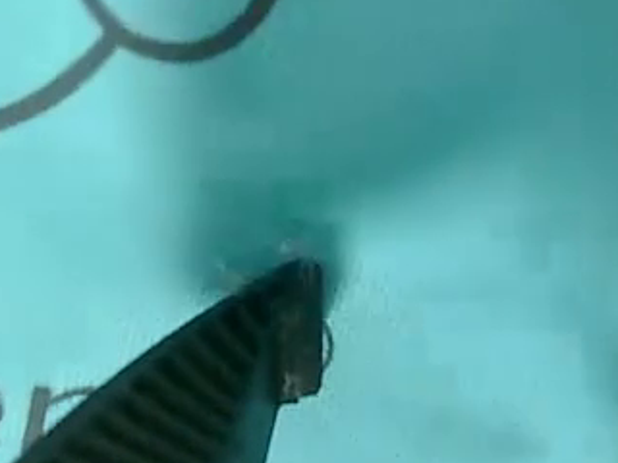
(1) How far is the surface at (176, 10) located from the surface at (410, 388), in inches? Digits only.
Solution: 2.6
(2) How far is the surface at (62, 72) located from the surface at (327, 93), in inches? Digits only.
Solution: 1.4
(3) How far is the surface at (337, 257) located from the surface at (460, 381), in inches? Digits only.
Solution: 1.1
(4) Depth of the surface at (176, 10) from the viewer, in inches? Digits only.
Solution: 4.6
(5) Let me know whether the surface at (176, 54) is farther from the camera than 2 in. (Y/N)
Solution: Y.
(6) depth of the surface at (410, 388)
(Unit: inches) Digits only.
Solution: 5.4
(7) I need to know: is the surface at (327, 93) over 8 in from the camera? (Y/N)
Solution: N.
